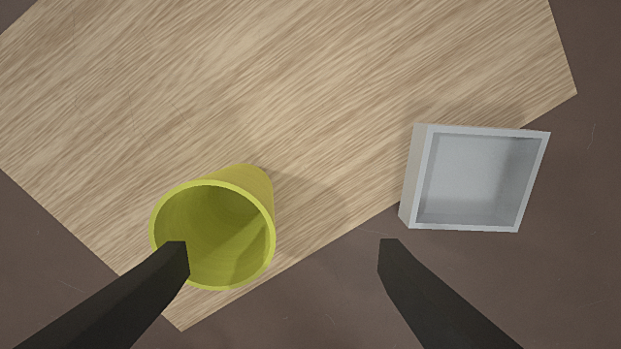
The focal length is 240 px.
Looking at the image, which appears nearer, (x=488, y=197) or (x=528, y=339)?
(x=488, y=197)

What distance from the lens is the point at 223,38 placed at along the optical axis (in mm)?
175

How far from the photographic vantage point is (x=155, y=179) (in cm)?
20.2

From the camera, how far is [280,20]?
173 millimetres

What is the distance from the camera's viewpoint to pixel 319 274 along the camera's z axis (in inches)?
9.31

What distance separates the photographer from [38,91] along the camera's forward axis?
0.591 ft

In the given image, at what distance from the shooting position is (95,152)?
194 mm

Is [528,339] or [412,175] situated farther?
[528,339]

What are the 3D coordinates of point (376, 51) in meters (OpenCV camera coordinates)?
(0.049, -0.091, 0.181)

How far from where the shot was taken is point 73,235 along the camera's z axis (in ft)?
0.707

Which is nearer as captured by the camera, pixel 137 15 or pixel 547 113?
pixel 137 15

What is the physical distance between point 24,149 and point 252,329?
0.827 feet

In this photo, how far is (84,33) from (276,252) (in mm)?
220

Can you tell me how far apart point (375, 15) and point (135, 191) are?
0.234 m

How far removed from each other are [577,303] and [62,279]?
519 mm

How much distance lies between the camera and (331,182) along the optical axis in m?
0.209

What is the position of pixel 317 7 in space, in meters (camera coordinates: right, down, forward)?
(0.005, -0.118, 0.171)
